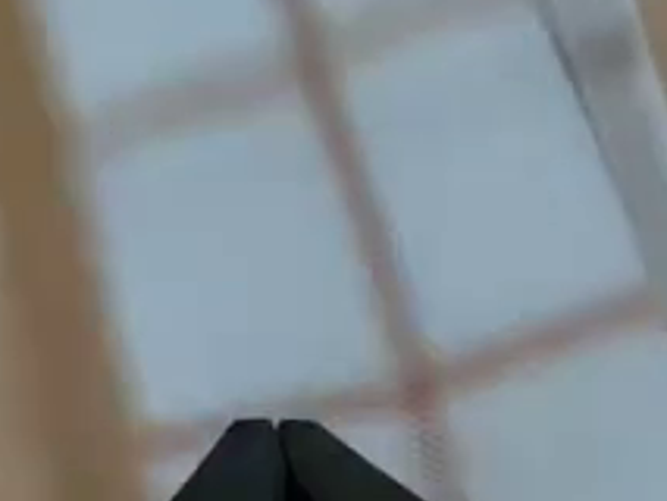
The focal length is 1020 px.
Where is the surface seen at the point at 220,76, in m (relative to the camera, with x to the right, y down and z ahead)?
(-0.024, -0.037, 0.215)

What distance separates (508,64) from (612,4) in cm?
2.2

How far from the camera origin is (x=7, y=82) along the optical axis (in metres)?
0.222

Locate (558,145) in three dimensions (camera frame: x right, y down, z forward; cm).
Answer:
(4.3, -2.0, 20.6)

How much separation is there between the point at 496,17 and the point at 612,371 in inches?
2.88

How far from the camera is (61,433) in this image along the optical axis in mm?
210

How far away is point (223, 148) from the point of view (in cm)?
21.3

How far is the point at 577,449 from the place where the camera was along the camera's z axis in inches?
7.74

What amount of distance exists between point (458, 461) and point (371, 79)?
0.078 meters

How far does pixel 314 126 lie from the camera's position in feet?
0.695

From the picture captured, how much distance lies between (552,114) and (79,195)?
0.323 ft

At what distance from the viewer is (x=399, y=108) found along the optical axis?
0.210 metres

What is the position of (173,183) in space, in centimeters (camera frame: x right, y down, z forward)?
(-3.4, -1.4, 21.3)

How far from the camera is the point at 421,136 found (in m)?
0.209

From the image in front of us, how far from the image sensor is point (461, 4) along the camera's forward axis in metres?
0.212

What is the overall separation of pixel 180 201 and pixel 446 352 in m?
0.063

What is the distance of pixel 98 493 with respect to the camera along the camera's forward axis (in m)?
0.208

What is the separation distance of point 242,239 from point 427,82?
4.9 centimetres
